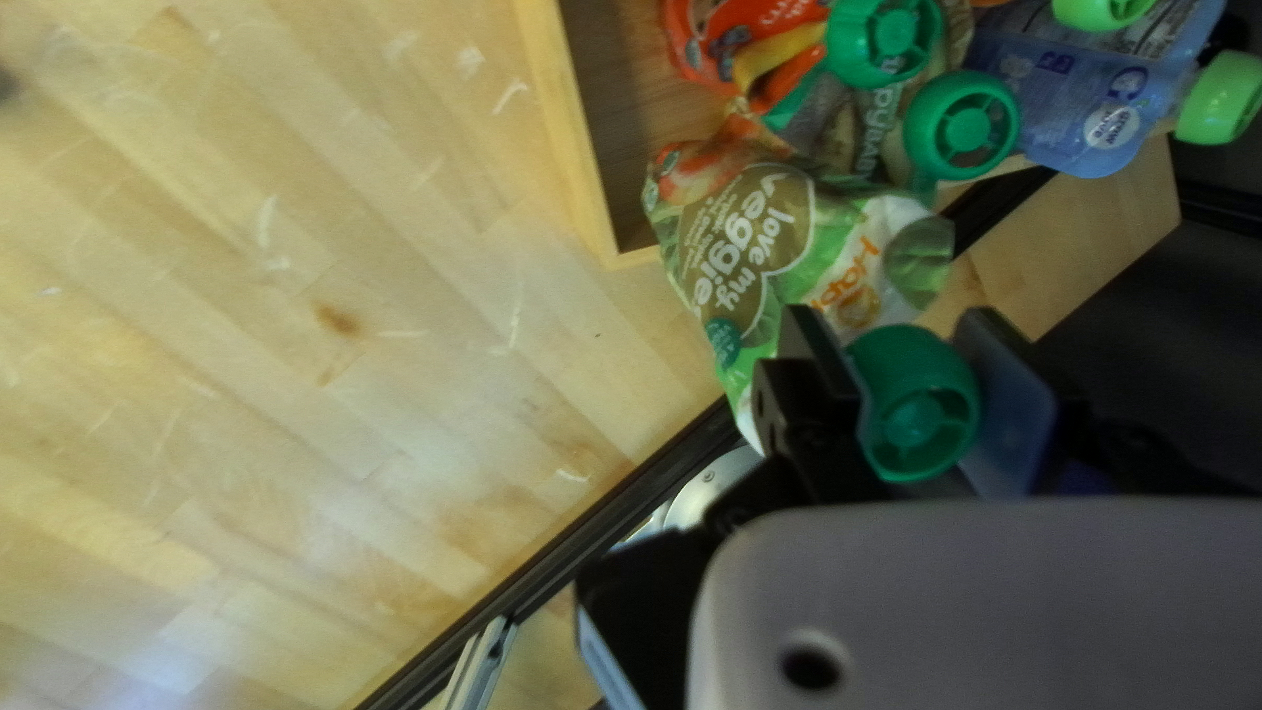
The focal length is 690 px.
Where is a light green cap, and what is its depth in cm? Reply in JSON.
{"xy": [1216, 99], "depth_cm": 24.7}
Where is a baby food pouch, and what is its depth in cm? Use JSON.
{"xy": [749, 249], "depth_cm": 20.0}
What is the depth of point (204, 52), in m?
0.28
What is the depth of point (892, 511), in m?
0.09
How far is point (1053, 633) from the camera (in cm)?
7.0
